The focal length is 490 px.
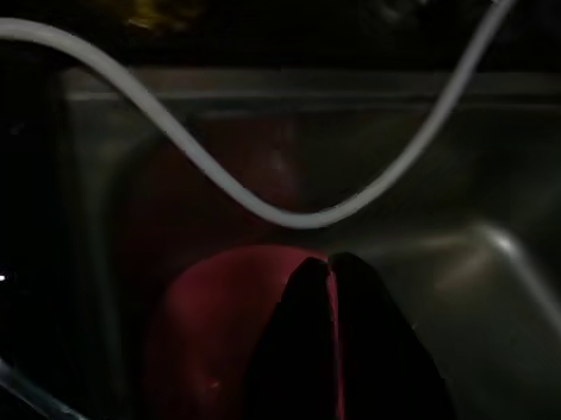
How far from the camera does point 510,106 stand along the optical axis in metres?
0.418

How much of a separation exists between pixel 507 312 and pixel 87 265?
451mm

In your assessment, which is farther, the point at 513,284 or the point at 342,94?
the point at 513,284

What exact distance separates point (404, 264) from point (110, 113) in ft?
1.100

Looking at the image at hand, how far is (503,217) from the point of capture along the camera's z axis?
53.2 cm

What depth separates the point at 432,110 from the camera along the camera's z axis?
0.384 meters

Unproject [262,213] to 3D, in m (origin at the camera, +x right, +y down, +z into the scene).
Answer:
(-0.012, 0.002, 0.323)

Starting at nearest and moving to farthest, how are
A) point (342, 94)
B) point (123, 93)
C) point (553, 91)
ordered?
1. point (123, 93)
2. point (342, 94)
3. point (553, 91)

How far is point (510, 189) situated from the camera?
1.673 feet

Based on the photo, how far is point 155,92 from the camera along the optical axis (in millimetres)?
283

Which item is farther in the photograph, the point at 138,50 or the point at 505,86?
the point at 505,86

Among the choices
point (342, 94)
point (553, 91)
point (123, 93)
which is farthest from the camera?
point (553, 91)

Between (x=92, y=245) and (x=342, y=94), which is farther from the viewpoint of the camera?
(x=342, y=94)

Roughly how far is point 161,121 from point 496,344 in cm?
39.9

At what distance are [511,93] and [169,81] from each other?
0.296 metres

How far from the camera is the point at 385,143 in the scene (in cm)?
39.3

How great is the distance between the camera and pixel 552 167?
0.481m

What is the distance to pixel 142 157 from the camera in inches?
10.88

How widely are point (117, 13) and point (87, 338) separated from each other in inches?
7.67

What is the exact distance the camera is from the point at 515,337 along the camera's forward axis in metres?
0.495

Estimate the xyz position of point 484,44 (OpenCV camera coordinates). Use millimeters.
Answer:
(157, -127, 368)

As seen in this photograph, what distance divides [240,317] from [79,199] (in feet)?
0.697

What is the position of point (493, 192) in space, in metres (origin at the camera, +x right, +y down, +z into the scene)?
(0.228, -0.019, 0.513)
